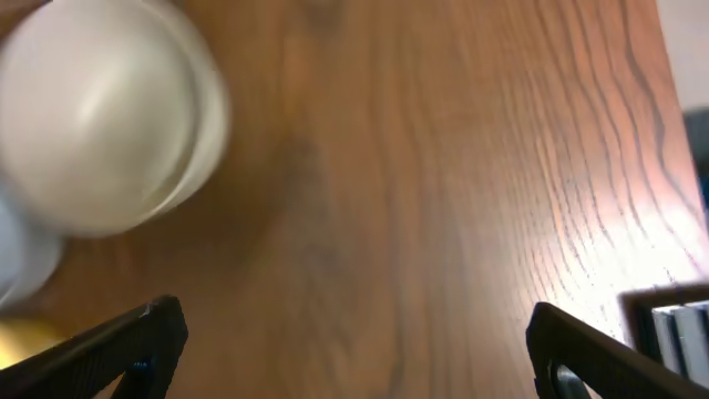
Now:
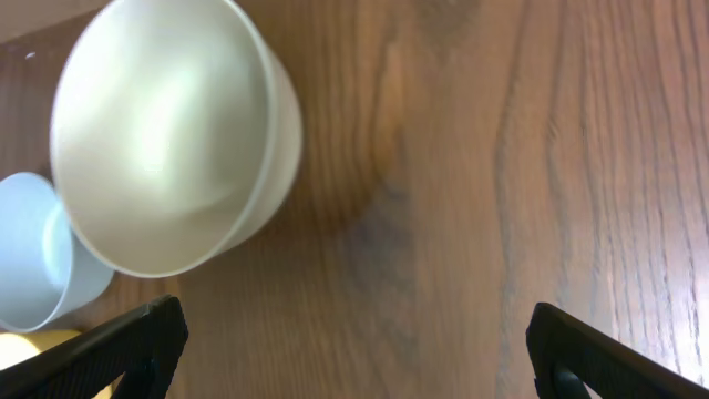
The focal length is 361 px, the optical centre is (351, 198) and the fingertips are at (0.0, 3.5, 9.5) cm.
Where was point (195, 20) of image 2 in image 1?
[119, 23]
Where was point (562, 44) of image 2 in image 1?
[401, 32]
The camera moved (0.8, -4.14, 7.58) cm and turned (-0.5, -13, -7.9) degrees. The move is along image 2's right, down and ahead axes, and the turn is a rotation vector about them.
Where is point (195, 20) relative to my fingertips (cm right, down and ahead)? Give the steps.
Same point in image 1: (119, 23)
Lens distortion: small
Without the rotation = (119, 23) rotated by (0.5, 13, 7.9) degrees = (243, 15)
Shift in x = 243 − 195 = 48 px
Pixels from centre = 243 − 351 = -108 px
Depth = (focal length × move right − pixels from centre × move ahead) / shift = (361 × 0.8 − (-108) × 7.58) / 48 = (288.8 − (-818.64)) / 48 = 1107.44 / 48 = 23.1 cm
Right of the camera ≈ -10.1 cm
Down from the camera ≈ -11.5 cm
From the fingertips = (right, down, depth) − fingertips = (-10.1, -11.5, 23.1) − (0.0, 3.5, 9.5) = (-10.1, -15.0, 13.6) cm
Between the fingers? no
